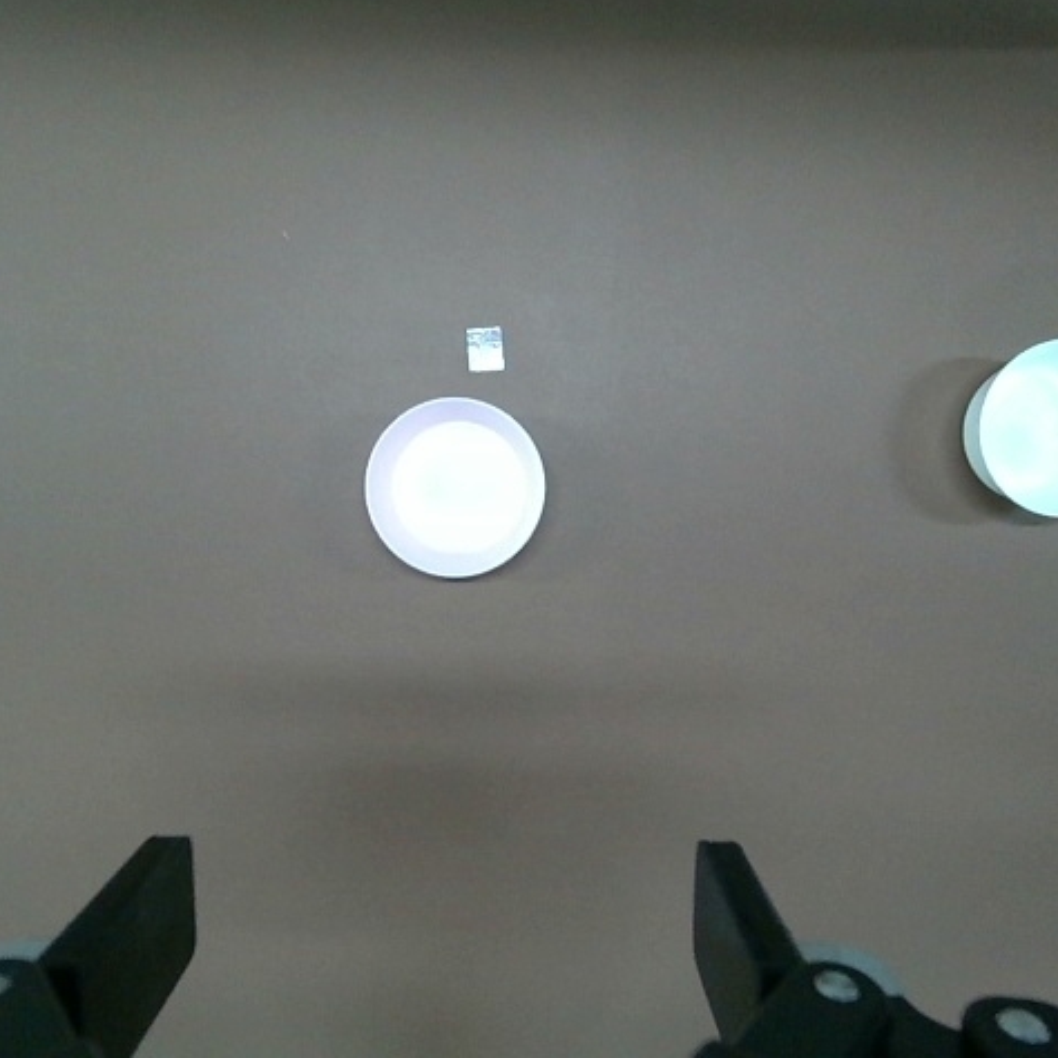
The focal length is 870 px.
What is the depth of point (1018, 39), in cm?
59.6
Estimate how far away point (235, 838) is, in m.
0.63
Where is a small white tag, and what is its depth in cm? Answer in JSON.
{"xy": [483, 342], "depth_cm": 61.2}
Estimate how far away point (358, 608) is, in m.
0.62
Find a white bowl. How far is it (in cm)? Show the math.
Position in the image: (454, 467)
Opposite edges: (455, 398), (455, 576)
Size in the image = 576 - 398 = 178 px
Physical size ≈ 12.4 cm
Depth = focal length · physical size / size in the image = 870 · 12.4 / 178 = 60.6 cm
